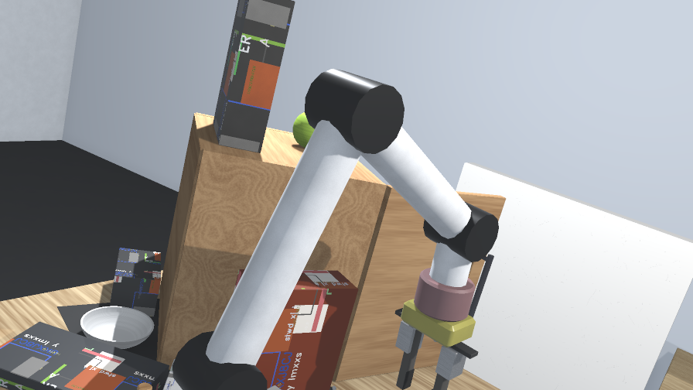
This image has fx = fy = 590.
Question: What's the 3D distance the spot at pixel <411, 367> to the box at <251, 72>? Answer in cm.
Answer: around 46 centimetres

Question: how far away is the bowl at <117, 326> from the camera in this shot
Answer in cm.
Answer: around 92 centimetres

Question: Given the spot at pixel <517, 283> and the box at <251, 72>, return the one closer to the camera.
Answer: the box at <251, 72>

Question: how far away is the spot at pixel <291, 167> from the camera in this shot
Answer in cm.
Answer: around 81 centimetres

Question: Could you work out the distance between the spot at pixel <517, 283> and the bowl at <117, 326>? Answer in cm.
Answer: around 149 centimetres

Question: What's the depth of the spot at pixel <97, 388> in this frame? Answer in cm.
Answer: around 74 centimetres

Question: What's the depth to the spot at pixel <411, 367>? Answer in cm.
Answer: around 81 centimetres

